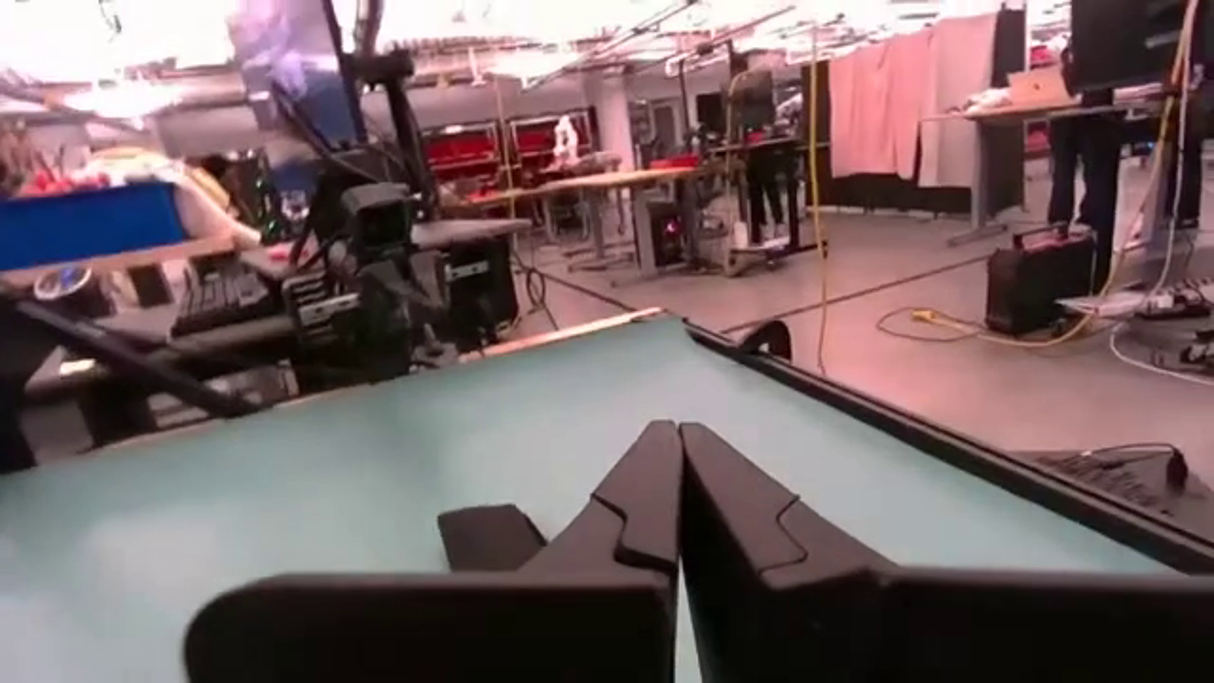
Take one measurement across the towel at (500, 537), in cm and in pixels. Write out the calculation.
True size ≈ 6.8 cm
Opposite edges: (442, 542), (541, 534)
Size in the image = √((541 − 442)² + (542 − 534)²) = 99 px
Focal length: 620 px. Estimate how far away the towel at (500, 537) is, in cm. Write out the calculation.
Distance = focal length × true size ÷ size in the image = 620 × 6.8 ÷ 99 = 42.6 cm
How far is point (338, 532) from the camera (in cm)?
46.7
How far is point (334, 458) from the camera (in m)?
0.57
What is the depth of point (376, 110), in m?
1.41
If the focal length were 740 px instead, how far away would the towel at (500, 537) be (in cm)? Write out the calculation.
Distance = focal length × true size ÷ size in the image = 740 × 6.8 ÷ 99 = 50.8 cm
